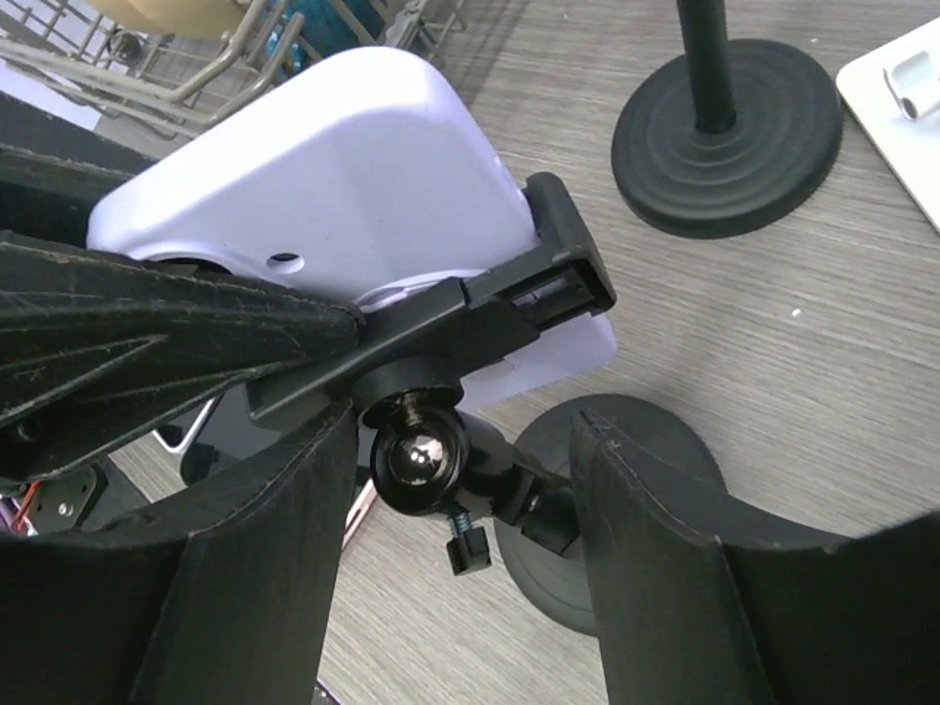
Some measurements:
1. From the wrist camera view, is the white stand at (899,91) on the gripper's left side?
no
2. From the wrist camera view, is the black stand at (729,135) on the gripper's left side?
no
3. Quick check: fingertips to the white stand at (899,91), along the approach axis, how far, in centimetres? A rough figure will do. Tell me briefly.
Estimated 14cm.
